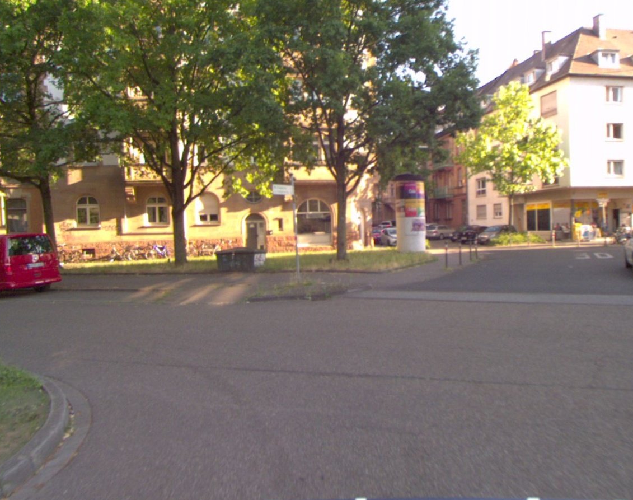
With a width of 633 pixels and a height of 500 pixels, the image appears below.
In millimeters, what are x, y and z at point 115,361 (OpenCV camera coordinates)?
(-2789, 1568, 7484)

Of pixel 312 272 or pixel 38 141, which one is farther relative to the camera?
pixel 38 141

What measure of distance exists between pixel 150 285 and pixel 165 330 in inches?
329

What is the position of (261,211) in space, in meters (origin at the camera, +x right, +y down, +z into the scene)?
(-3.37, -2.44, 32.98)

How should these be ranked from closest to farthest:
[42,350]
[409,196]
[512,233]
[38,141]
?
[42,350], [38,141], [409,196], [512,233]

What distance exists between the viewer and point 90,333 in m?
9.81

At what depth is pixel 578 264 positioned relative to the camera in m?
16.2

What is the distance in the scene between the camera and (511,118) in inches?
1400

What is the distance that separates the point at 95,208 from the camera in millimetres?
31548

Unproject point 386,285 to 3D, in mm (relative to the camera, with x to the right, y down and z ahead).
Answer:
(1938, 949, 13697)

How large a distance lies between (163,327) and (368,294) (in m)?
4.84

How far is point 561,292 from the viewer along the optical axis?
1086 cm

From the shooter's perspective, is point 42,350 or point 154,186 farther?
point 154,186

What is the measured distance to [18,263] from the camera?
52.4 ft

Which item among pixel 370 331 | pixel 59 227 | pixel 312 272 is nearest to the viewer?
pixel 370 331

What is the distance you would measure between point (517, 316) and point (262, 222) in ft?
83.6

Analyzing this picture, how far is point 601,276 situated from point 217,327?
9.68 meters

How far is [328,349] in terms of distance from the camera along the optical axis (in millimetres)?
7351

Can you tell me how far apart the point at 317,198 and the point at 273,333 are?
83.1ft

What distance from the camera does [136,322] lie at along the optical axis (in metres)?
10.8

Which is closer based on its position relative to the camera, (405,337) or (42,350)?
(405,337)

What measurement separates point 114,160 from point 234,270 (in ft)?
54.2

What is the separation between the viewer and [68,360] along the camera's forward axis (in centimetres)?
771
